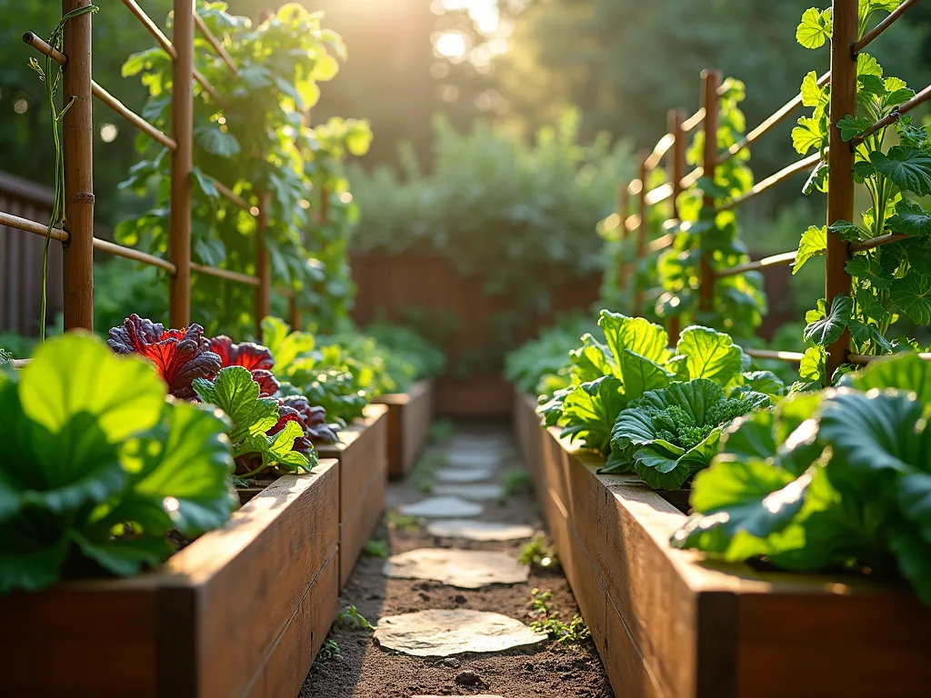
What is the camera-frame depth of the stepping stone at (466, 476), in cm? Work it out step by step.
Opposite edges: (434, 475), (491, 475)
Real size parallel to the image plane ≈ 38.1 cm
Size in pixels = 491 - 434 = 57 px
Focal length ≈ 790 px
Distance from the camera = focal length * real size / size in pixels = 790 * 38.1 / 57 = 528.1 cm
